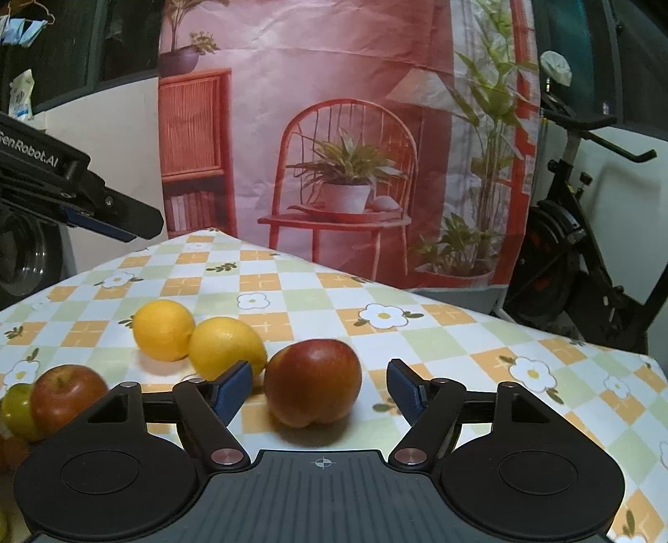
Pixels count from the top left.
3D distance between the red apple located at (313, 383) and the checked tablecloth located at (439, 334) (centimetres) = 19
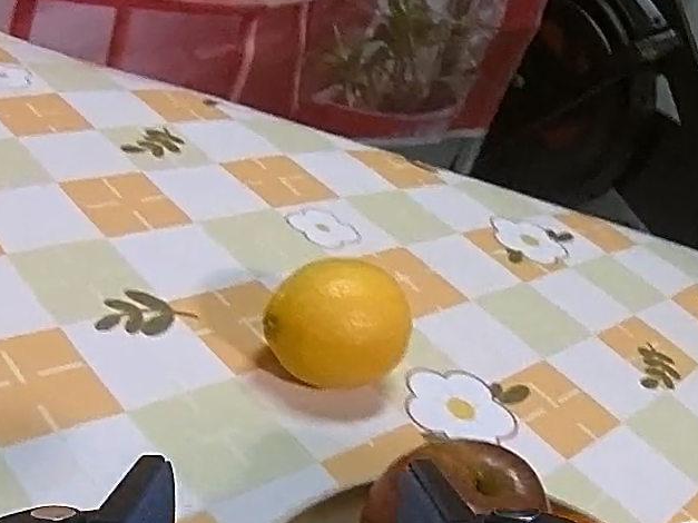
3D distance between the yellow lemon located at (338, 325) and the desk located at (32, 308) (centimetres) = 13
